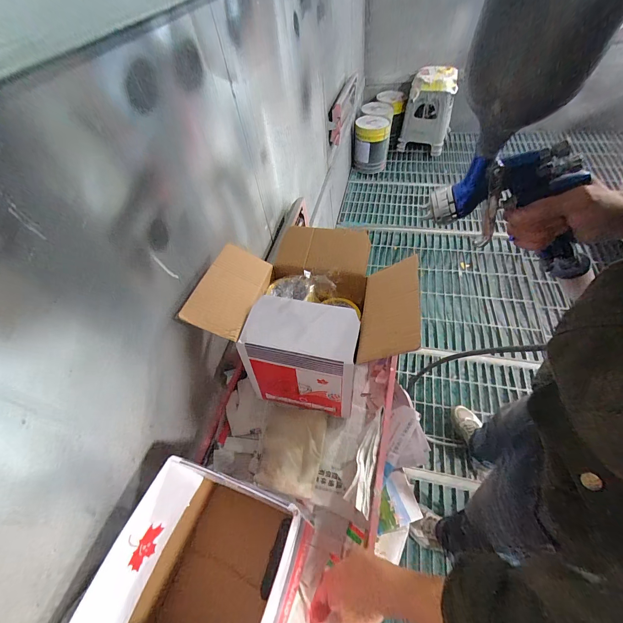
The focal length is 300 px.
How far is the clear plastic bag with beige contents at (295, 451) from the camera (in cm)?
58.7
